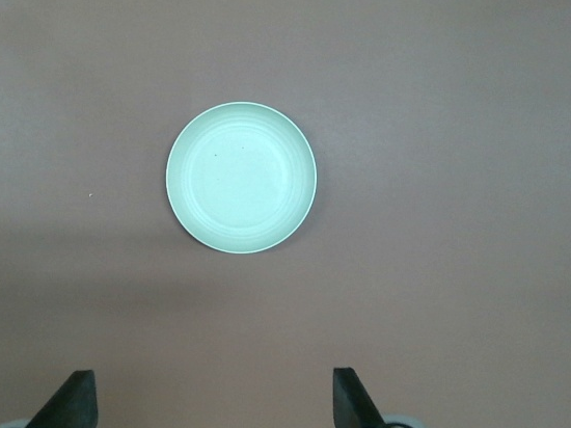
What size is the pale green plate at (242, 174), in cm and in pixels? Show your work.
Actual span: about 22.7 cm
Edge pixels: (241, 102), (241, 252)
Span in pixels = 252 - 102 = 150 px
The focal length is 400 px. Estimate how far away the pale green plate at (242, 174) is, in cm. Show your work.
Depth = focal length * actual span / span in pixels = 400 * 22.7 / 150 = 60.5 cm
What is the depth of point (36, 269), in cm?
64.2
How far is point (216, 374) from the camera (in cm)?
66.2
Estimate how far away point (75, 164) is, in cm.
62.2
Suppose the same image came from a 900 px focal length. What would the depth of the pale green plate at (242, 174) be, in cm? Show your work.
Depth = focal length * actual span / span in pixels = 900 * 22.7 / 150 = 136.2 cm
